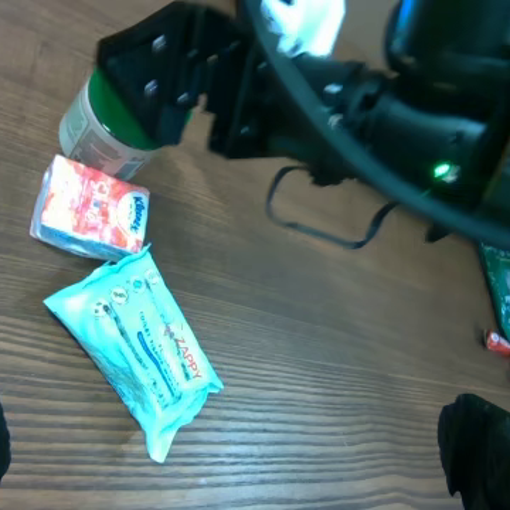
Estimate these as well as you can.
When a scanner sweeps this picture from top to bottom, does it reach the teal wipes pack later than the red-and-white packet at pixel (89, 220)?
yes
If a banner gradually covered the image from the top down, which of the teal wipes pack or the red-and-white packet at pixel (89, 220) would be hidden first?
the red-and-white packet
